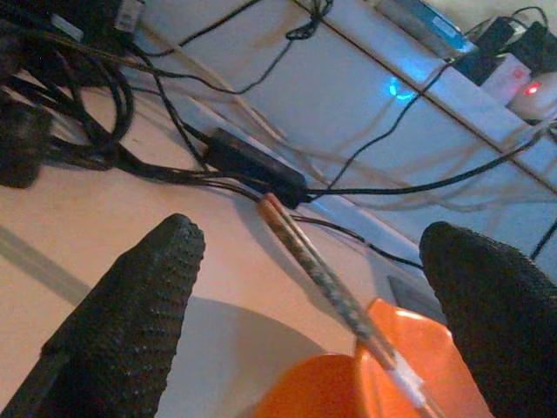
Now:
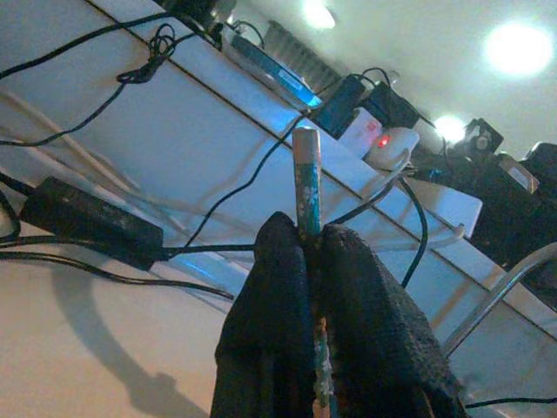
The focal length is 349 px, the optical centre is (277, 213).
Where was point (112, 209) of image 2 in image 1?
[265, 156]
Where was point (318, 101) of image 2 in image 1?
[472, 47]
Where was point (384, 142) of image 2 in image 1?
[532, 90]
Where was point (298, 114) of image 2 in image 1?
[443, 63]
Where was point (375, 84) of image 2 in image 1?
[527, 27]
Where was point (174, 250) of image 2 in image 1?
[318, 192]
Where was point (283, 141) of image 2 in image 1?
[423, 93]
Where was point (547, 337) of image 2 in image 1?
out of view
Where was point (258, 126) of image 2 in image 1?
[399, 78]
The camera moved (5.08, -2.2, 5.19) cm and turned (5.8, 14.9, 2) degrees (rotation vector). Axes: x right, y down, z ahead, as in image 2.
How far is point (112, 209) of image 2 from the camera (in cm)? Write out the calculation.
In image 1: (265, 156)
Lens distortion: small
Corrected for the turn = (265, 156) rotated by (-5.8, -14.9, -2) degrees = (170, 192)
Parallax in x = 170 − 112 = 58 px
Pixels from centre = 170 − 277 = -107 px
Depth = (focal length × move right − pixels from centre × move ahead) / parallax = (349 × 5.08 − (-107) × 5.19) / 58 = (1772.92 − (-555.33)) / 58 = 2328.25 / 58 = 40.1 cm
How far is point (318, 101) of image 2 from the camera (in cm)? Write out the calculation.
In image 1: (472, 47)
Lens distortion: small
Corrected for the turn = (472, 47) rotated by (-5.8, -14.9, -2) degrees = (356, 98)
Parallax in x = 356 − 318 = 38 px
Pixels from centre = 356 − 277 = 79 px
Depth = (focal length × move right − pixels from centre × move ahead) / parallax = (349 × 5.08 − 79 × 5.19) / 38 = (1772.92 − 410.01) / 38 = 1362.91 / 38 = 35.9 cm
